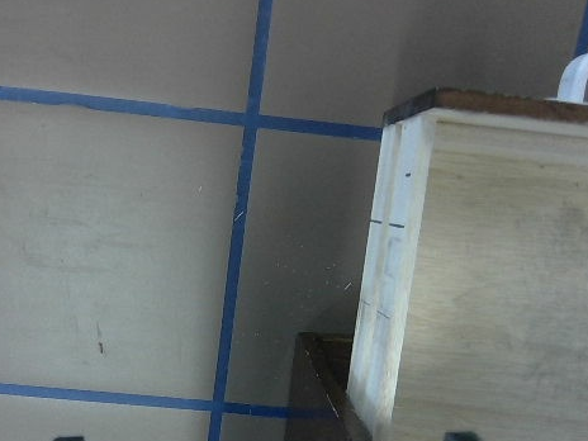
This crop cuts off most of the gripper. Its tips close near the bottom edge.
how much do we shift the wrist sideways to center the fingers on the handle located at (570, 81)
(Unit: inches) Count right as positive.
6.5

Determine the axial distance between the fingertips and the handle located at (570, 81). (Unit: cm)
17.8

